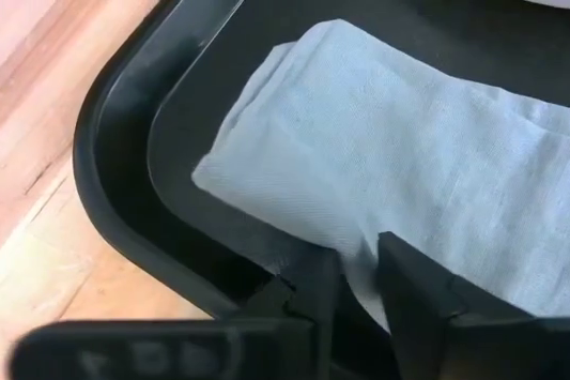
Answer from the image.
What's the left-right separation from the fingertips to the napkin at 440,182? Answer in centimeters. right: 3.5
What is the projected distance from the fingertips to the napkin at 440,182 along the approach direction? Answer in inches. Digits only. 1.6
